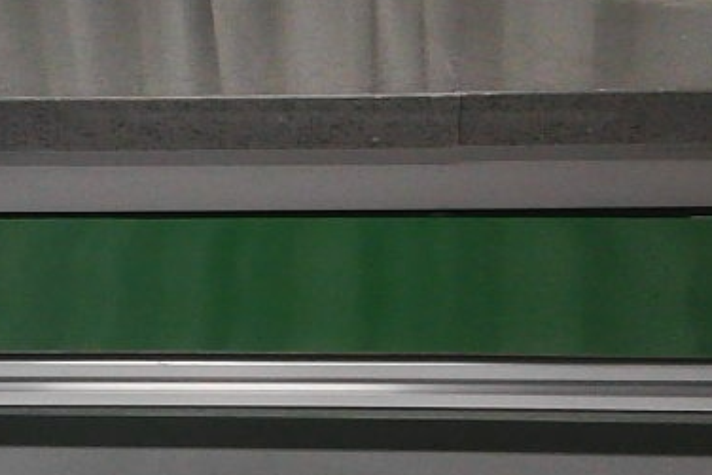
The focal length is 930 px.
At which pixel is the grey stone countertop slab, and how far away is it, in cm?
(91, 72), 131.3 cm
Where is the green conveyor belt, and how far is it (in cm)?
(546, 288), 40.4 cm
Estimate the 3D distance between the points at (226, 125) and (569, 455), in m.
0.358
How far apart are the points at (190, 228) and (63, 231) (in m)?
0.065
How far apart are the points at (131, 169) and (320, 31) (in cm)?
63.3
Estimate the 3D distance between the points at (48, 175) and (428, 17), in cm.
69.6
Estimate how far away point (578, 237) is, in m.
0.456
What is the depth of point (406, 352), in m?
0.358
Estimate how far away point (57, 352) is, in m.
0.361
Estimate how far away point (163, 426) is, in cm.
43.7
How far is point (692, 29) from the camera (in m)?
1.237
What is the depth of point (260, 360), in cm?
36.0
